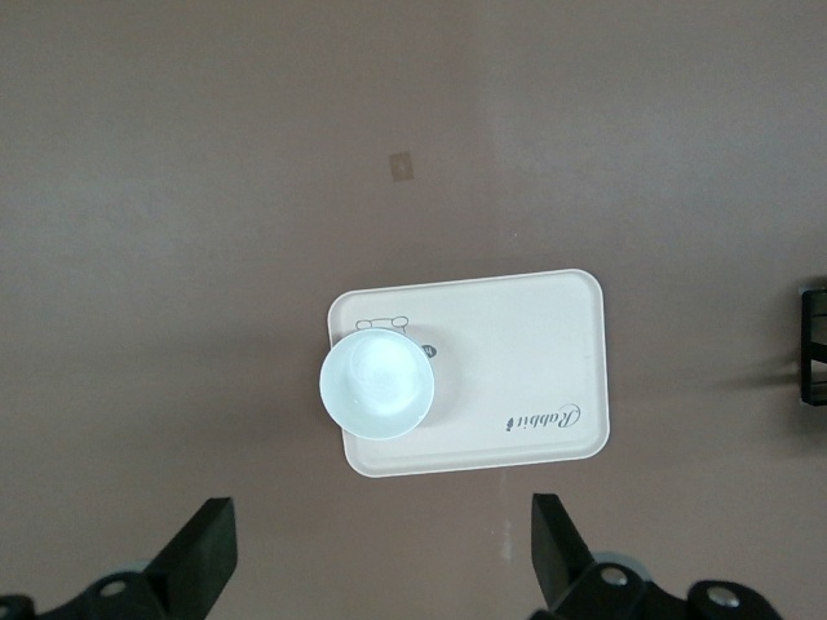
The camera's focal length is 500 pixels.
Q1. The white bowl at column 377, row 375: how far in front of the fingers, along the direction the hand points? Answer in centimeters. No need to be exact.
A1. 39 centimeters

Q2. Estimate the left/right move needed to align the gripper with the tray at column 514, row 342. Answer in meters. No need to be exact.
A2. right: 0.12 meters

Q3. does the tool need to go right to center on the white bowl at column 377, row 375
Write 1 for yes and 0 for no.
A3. 0

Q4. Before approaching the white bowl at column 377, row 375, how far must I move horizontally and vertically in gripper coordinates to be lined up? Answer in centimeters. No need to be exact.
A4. left: 3 centimeters, down: 4 centimeters

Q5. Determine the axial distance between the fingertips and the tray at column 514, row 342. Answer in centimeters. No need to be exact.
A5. 40 centimeters

